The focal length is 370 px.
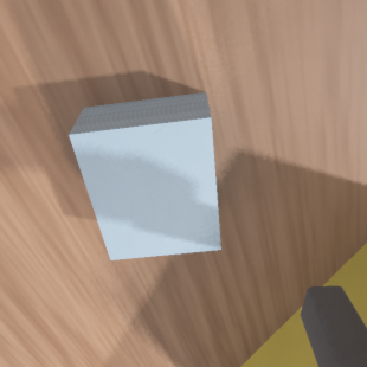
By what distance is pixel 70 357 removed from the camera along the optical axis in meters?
0.173

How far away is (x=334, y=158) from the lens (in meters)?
0.117

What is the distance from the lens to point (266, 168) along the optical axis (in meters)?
0.118

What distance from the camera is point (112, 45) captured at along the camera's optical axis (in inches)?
3.87

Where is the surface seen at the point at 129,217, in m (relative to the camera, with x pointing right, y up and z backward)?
(-0.016, -0.010, -0.105)

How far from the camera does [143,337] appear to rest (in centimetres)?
16.6

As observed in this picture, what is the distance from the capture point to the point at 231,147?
114 millimetres

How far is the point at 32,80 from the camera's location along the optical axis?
10.2 centimetres

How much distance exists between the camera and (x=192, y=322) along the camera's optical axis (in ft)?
0.525

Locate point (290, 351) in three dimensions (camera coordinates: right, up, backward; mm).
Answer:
(45, -71, -149)

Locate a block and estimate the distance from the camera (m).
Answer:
(151, 175), 0.098 m
